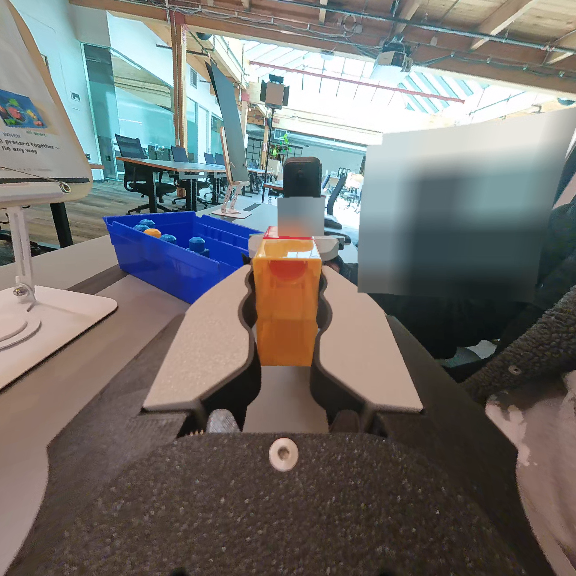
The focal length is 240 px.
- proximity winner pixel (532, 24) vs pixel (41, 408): pixel (41, 408)
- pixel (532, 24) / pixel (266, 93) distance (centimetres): 405.1
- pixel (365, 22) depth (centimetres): 393.0
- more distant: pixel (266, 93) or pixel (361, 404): pixel (266, 93)
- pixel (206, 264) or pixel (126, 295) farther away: pixel (126, 295)
